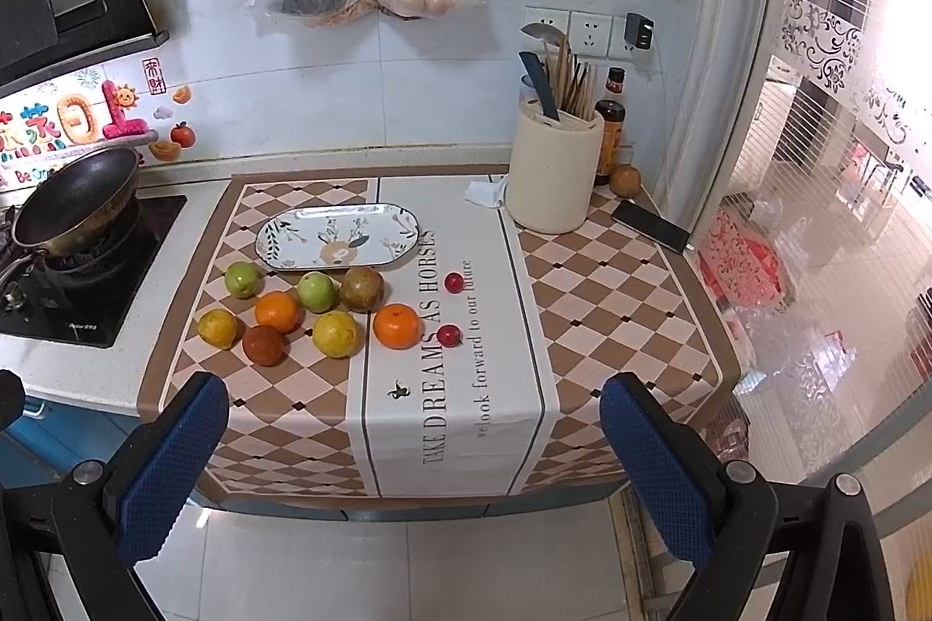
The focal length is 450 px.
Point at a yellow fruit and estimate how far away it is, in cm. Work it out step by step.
Pixel: (334, 331)
Endpoints: (335, 311), (335, 358)
Size in pixels = 358 - 311 = 47 px
Real size: about 6.2 cm
Distance from the camera = focal length * real size / size in pixels = 450 * 6.2 / 47 = 59.4 cm
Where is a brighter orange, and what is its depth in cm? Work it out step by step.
Pixel: (394, 325)
Endpoints: (373, 326), (421, 326)
Size in pixels = 421 - 373 = 48 px
Real size: about 6.5 cm
Distance from the camera = focal length * real size / size in pixels = 450 * 6.5 / 48 = 60.9 cm
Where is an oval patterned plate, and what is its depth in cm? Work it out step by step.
Pixel: (318, 236)
Endpoints: (256, 242), (417, 232)
Size in pixels = sqrt((417 - 256)^2 + (242 - 232)^2) = 161 px
Real size: about 27.9 cm
Distance from the camera = focal length * real size / size in pixels = 450 * 27.9 / 161 = 78.0 cm
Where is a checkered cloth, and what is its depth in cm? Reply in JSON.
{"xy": [612, 305], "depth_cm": 64.5}
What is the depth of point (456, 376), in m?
0.57
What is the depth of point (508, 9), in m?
0.72
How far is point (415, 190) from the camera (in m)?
0.88
